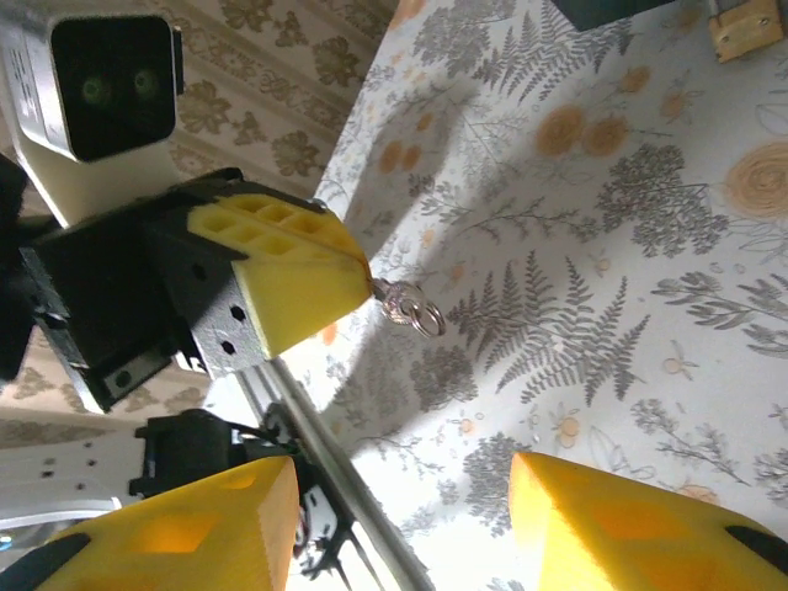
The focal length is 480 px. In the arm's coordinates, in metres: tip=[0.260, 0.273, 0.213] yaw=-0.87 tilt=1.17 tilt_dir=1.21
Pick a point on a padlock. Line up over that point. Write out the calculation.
Padlock: pixel (745, 31)
Where the gripper would land: (745, 514)
Offset right in the image ≈ 0.080 m
Offset up in the image ≈ 0.225 m
Image right, in the arm's axes = (cos(yaw), sin(yaw)) = (cos(-0.87), sin(-0.87)) = (0.645, -0.764)
Image up, in the arm's axes = (-sin(yaw), cos(yaw)) = (0.764, 0.645)
Move = offset right × image right + offset up × image up = 0.080 × (0.645, -0.764) + 0.225 × (0.764, 0.645) = (0.224, 0.084) m
Goal = tip + move = (0.260, 0.273) + (0.224, 0.084) = (0.484, 0.357) m
Distance to move = √(0.224² + 0.084²) = 0.239 m
Lined up before moving (within 0.02 m)? 0.239 ≥ 0.02, so no
